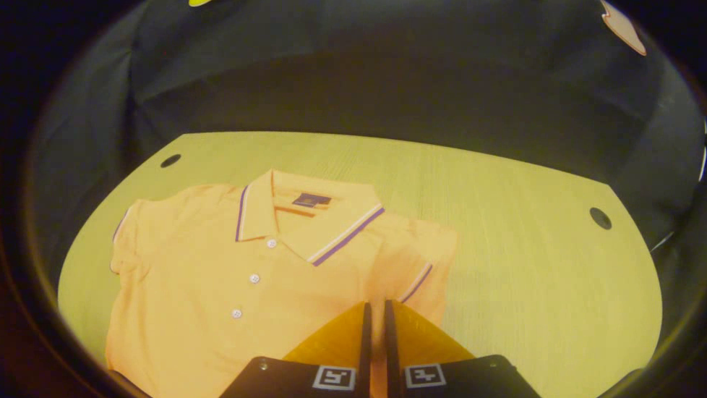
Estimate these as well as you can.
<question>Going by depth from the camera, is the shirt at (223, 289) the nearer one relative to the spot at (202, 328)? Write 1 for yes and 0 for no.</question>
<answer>0</answer>
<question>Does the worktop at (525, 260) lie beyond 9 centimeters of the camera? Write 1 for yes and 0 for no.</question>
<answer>1</answer>
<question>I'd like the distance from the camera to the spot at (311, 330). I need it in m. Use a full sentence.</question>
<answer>The spot at (311, 330) appears at a camera distance of 0.139 meters.</answer>
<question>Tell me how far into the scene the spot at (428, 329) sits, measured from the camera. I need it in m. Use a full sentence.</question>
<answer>Measured from the camera, the spot at (428, 329) is 0.091 meters away.</answer>
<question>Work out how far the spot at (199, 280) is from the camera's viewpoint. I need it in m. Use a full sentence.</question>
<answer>From where the picture was taken, the spot at (199, 280) is about 0.161 meters away.</answer>
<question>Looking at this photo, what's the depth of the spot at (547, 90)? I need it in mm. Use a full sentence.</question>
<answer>The range from the camera to the spot at (547, 90) is 224 millimeters.</answer>
